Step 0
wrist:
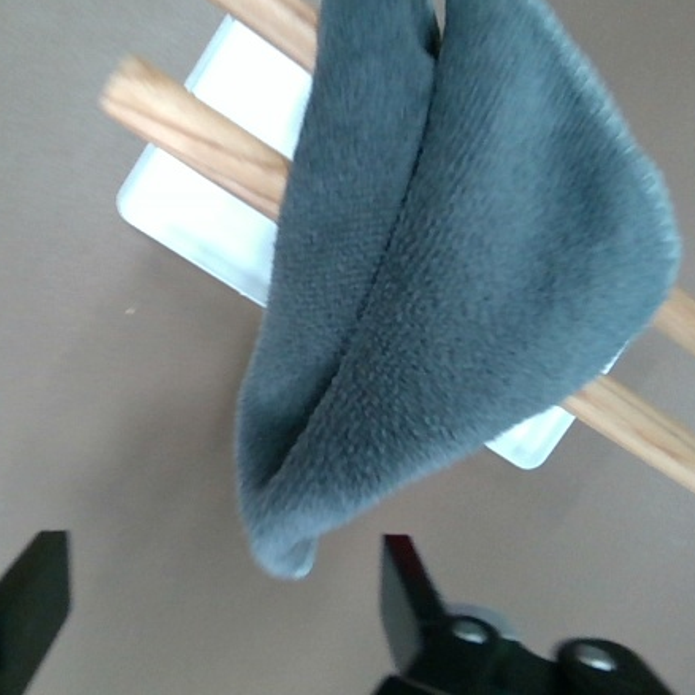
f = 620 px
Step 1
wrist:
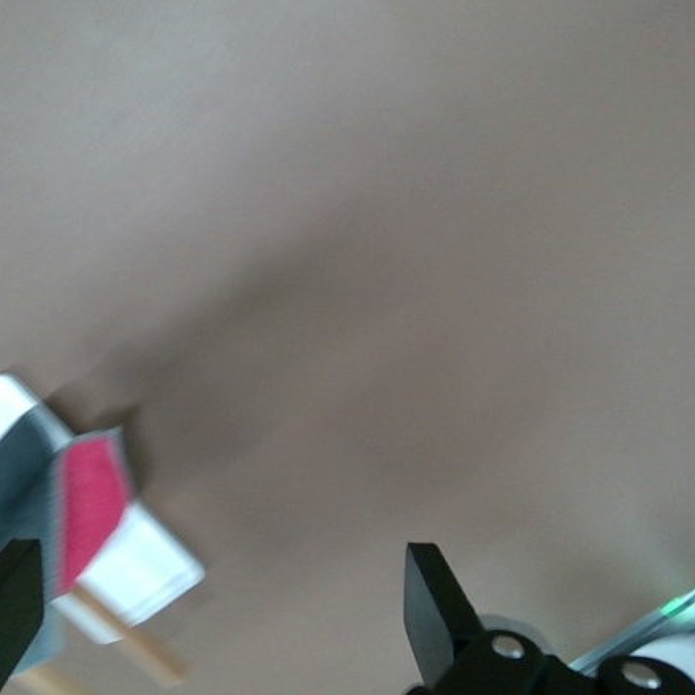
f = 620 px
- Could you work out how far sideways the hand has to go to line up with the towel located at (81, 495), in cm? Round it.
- The side offset from the fingertips to the towel located at (81, 495) works out to 11 cm left.
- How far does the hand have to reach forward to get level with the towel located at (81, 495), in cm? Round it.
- The forward offset of the towel located at (81, 495) from the gripper's fingertips along the approach axis is 24 cm.
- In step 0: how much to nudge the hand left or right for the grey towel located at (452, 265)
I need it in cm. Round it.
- The side-to-side move that centers the gripper on the grey towel located at (452, 265) is 5 cm right.
